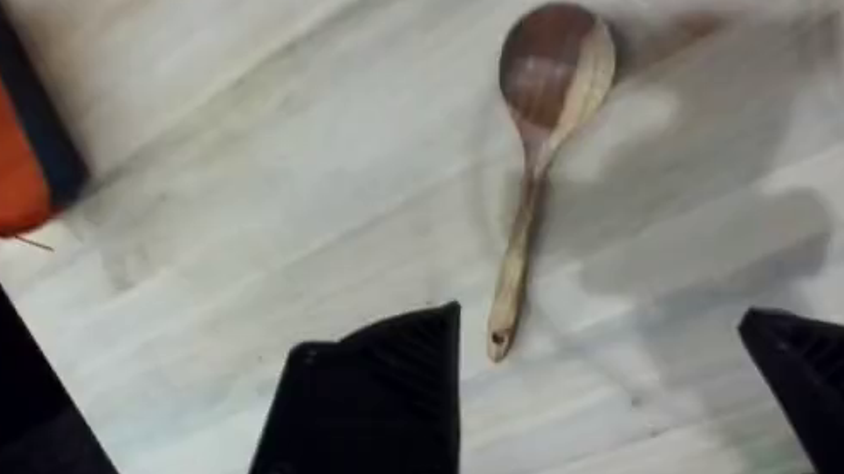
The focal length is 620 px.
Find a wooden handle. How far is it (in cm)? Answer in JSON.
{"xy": [514, 264], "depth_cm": 42.1}
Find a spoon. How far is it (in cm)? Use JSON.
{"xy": [557, 67], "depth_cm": 38.2}
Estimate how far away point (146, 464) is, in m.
0.587
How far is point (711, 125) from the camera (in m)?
0.377
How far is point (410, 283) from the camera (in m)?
0.460
